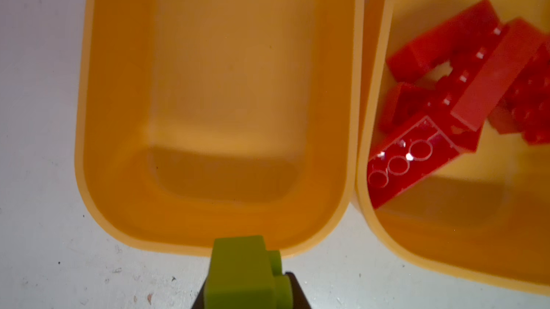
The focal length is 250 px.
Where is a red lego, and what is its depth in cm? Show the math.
Position in the image: (458, 34)
Edges: (435, 27), (451, 56)
Span in the image = √((451 − 435)² + (56 − 27)²) = 33 px
Actual span ≈ 2.2 cm
Distance from the camera = focal length × actual span / span in the image = 250 × 2.2 / 33 = 16.7 cm
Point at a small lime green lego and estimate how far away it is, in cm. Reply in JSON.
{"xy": [248, 297], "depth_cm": 6.7}
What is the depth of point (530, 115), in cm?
16.5
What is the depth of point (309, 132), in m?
0.201
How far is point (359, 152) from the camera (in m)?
0.140
